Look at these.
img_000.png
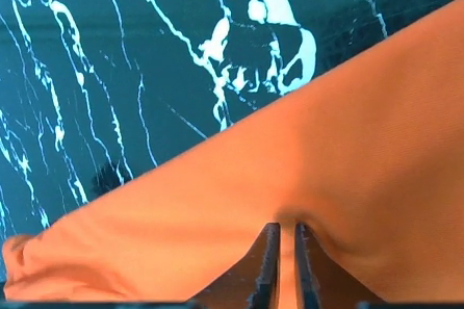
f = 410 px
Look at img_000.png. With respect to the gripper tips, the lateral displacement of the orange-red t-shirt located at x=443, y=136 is 40 millimeters right.
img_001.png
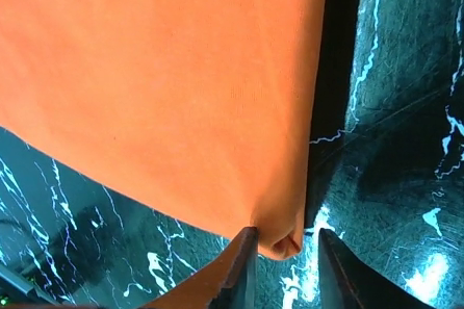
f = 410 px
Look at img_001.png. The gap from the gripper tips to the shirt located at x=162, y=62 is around 75 millimeters.
